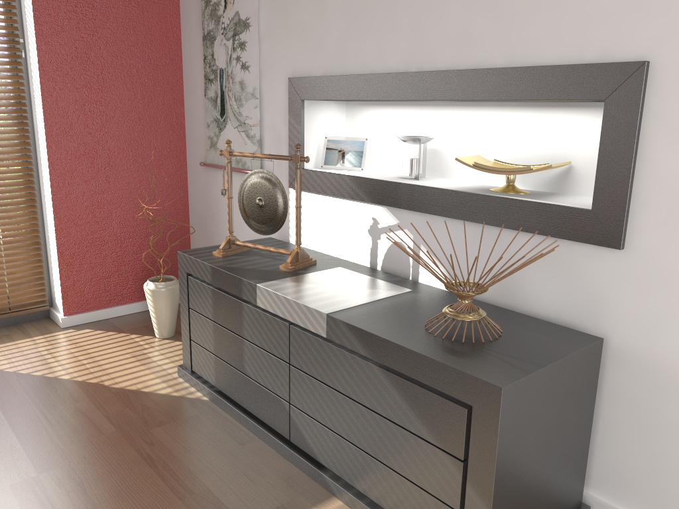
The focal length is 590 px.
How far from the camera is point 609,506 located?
1.81 metres

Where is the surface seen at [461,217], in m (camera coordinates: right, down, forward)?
(0.43, -0.13, 2.07)

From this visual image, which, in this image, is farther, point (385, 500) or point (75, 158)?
point (75, 158)

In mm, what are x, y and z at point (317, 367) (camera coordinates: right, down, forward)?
(-73, 372, 1932)

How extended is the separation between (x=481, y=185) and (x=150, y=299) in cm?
185

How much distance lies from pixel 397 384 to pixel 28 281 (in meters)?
2.59

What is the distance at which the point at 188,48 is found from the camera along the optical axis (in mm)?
3422

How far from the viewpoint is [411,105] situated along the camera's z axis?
2.52 metres

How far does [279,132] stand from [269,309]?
1095mm

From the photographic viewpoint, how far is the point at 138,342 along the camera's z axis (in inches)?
124

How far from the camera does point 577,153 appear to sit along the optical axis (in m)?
2.00

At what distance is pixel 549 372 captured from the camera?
1.51m

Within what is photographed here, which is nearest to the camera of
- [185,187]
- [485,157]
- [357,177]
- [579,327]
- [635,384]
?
[635,384]

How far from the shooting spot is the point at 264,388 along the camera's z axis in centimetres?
221

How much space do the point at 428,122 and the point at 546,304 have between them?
0.97 m

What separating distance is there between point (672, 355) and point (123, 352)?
2477 millimetres

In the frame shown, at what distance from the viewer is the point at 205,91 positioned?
3.31m

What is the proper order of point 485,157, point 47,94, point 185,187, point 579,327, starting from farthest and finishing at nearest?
point 185,187, point 47,94, point 485,157, point 579,327

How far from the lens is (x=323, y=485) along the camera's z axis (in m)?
1.97

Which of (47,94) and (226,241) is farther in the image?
(47,94)

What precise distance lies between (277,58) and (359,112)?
18.4 inches

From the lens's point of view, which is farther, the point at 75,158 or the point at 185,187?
the point at 185,187

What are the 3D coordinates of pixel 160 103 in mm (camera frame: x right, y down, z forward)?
(-1057, -889, 3465)
